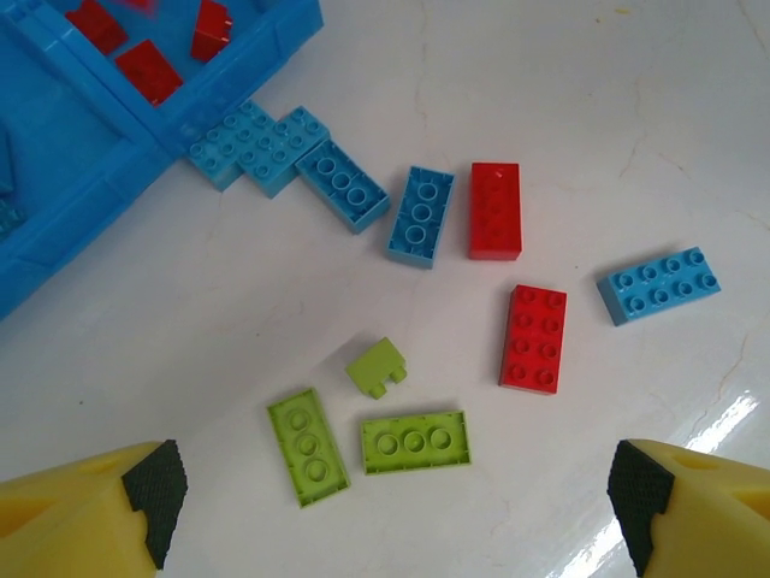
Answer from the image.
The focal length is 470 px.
**Question:** Does the left half of the photo contain less or more of the small red lego seen at x=214, y=23 than the right half?
**Answer:** more

**Question:** If the gripper's lateral error is its position minus the lime green lego seen at x=306, y=440's, with leftward positive in the camera view, is that error negative or positive?
**Answer:** negative

